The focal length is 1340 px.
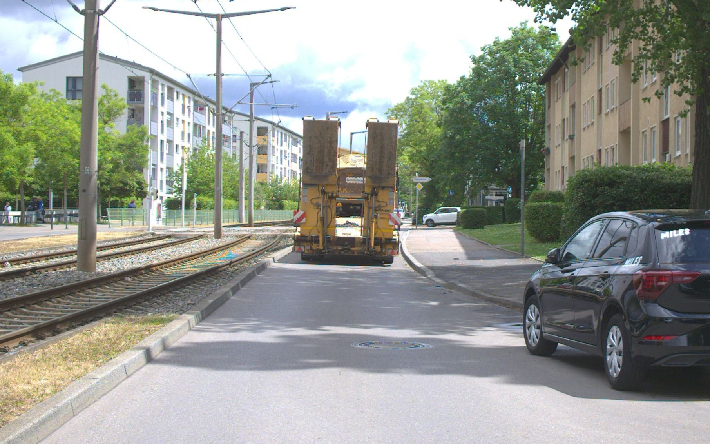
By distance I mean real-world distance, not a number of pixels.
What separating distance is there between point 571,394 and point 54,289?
48.0 feet

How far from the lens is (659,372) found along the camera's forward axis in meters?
10.6

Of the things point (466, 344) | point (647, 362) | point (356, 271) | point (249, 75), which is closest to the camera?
point (647, 362)

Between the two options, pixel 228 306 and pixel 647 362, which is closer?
pixel 647 362

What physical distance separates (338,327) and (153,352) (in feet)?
14.1

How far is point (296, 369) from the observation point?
12125 millimetres

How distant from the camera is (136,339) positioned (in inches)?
539

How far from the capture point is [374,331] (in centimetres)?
1574

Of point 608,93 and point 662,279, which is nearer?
point 662,279

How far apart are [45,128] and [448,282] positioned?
48.5 metres

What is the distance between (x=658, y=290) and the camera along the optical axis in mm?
10318

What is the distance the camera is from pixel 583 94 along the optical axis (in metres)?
71.7

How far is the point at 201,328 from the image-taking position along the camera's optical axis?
15301 millimetres

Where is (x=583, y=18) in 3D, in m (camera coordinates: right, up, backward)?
(3.56, 3.14, -20.88)

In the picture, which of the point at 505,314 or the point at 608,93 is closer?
the point at 505,314

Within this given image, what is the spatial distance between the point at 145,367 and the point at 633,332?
416cm

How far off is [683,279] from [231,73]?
49416mm

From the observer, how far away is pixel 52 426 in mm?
8321

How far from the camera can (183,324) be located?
15.2 m

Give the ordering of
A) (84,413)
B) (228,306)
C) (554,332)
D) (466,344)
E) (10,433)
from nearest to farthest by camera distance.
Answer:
(10,433)
(84,413)
(554,332)
(466,344)
(228,306)

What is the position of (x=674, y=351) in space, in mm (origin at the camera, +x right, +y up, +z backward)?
(2412, -971, -10151)

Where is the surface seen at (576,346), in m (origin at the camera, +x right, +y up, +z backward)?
(2.17, -1.21, -13.14)

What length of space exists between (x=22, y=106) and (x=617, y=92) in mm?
27649
